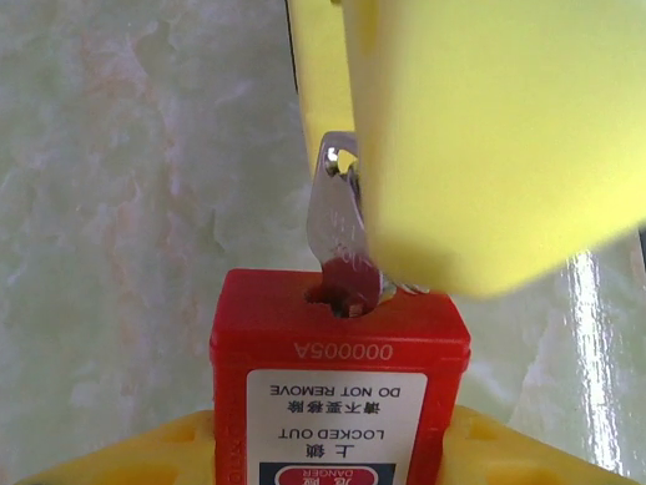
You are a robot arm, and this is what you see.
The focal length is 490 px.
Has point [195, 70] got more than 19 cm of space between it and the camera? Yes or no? Yes
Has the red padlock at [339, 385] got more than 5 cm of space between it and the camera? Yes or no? Yes
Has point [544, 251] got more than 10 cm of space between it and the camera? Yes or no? No
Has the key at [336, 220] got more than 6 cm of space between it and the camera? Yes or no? Yes
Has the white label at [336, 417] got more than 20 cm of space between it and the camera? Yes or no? No
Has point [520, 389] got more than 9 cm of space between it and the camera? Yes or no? Yes
